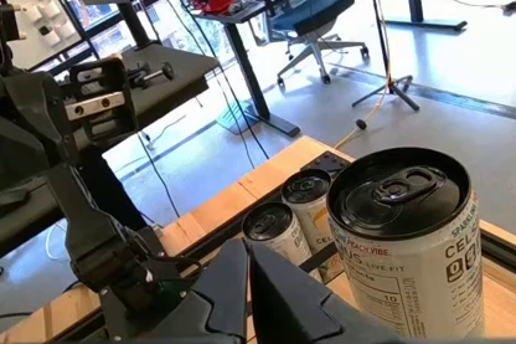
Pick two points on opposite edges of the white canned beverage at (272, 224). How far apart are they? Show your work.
Actual size ≈ 6.5 cm
Opposite edges: (249, 213), (307, 243)
Apparent size = √((307 - 249)² + (243 - 213)²) = 65 px
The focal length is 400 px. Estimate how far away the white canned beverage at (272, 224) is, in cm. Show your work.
Depth = focal length · actual size / apparent size = 400 · 6.5 / 65 = 40.0 cm
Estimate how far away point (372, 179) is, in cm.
17.3
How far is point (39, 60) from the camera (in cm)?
275.2
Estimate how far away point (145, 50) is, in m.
1.27
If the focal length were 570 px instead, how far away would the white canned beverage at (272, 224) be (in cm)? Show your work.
Depth = focal length · actual size / apparent size = 570 · 6.5 / 65 = 57.0 cm
